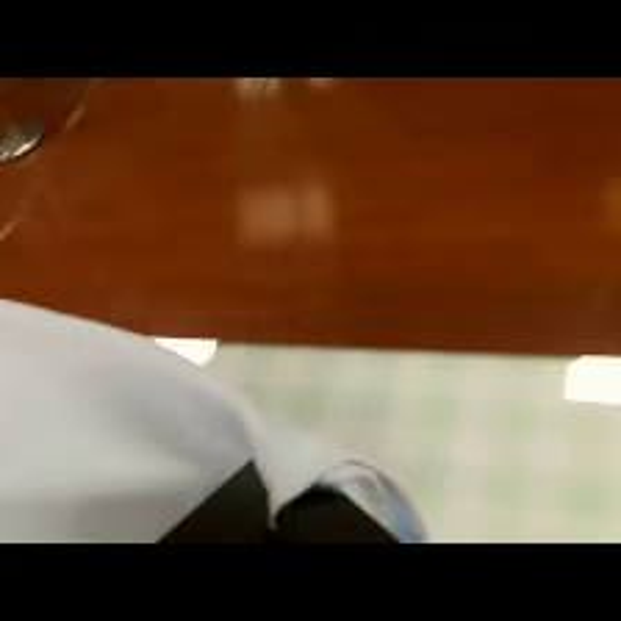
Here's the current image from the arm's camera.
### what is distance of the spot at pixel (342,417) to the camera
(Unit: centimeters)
The depth is 74 centimeters.

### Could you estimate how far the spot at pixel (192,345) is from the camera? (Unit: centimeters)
It's 85 centimeters away.

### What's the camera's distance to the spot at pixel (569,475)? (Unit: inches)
About 25 inches from the camera.

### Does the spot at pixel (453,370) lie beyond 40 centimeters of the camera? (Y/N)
Y

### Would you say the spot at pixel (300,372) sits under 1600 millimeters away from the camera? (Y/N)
Y

